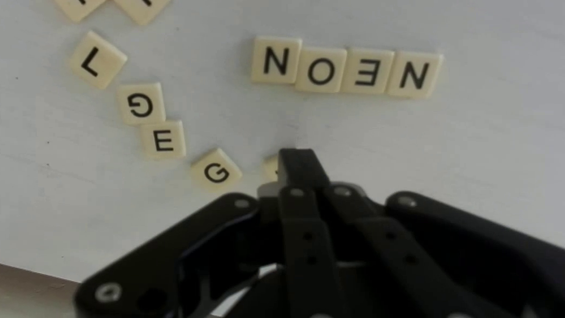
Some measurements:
For a two-finger grasp, how wide is the row spelling NEON at (354, 70)? Tell me briefly. That'd be about 0.018m.
Whats the length of the row spelling NEON at (354, 70)
Tell me briefly. I'd guess 0.076m.
At what distance from the camera does the row spelling NEON at (354, 70) appear? Tell me briefly. Looks like 0.162m.
